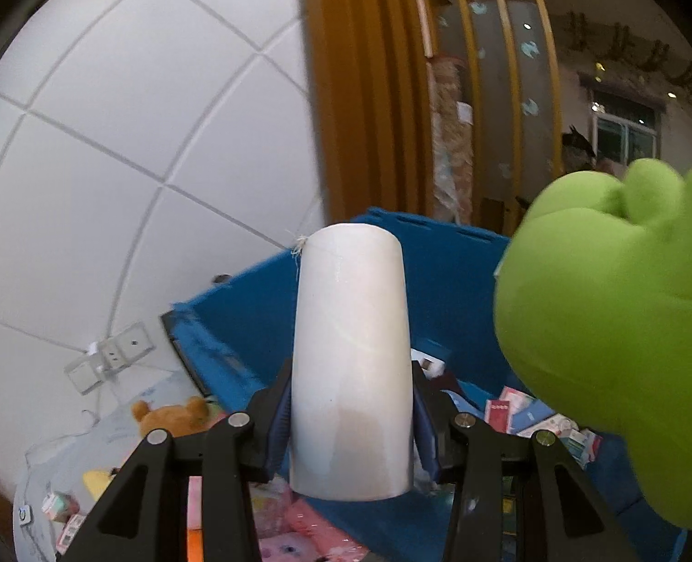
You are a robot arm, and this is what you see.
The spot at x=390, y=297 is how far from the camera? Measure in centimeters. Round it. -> Estimated at 11 cm.
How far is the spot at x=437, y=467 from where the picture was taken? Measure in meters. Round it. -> 0.06 m.
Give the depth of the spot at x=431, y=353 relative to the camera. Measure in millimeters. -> The spot at x=431, y=353 sits about 554 mm away.
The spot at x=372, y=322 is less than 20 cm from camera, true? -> Yes.
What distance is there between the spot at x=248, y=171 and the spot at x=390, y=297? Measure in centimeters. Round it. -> Best guess: 67 cm.
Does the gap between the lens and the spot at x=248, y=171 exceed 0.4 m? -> Yes.
